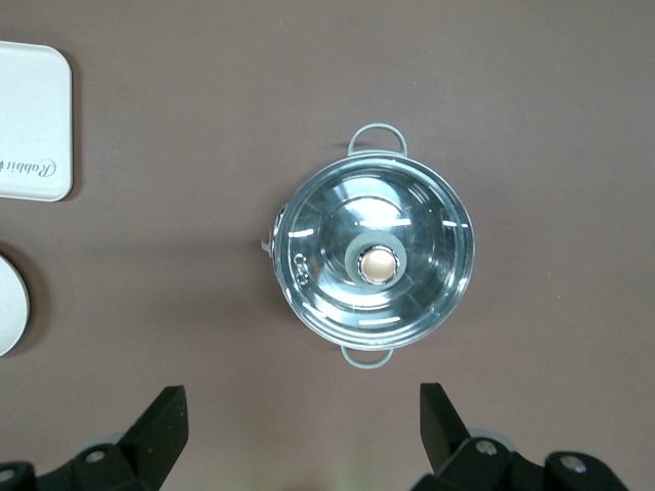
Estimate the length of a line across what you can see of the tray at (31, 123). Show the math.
Actual size ≈ 22.1 cm
Opposite edges: (36, 45), (36, 199)
Size in pixels = 199 - 45 = 154 px
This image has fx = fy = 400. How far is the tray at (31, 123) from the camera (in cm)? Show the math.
Distance = focal length × actual size / size in pixels = 400 × 22.1 / 154 = 57.4 cm
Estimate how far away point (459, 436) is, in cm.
11.4
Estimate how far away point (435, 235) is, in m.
0.540
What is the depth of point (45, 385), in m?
0.651
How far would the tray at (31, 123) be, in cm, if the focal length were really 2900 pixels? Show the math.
Distance = focal length × actual size / size in pixels = 2900 × 22.1 / 154 = 416.2 cm
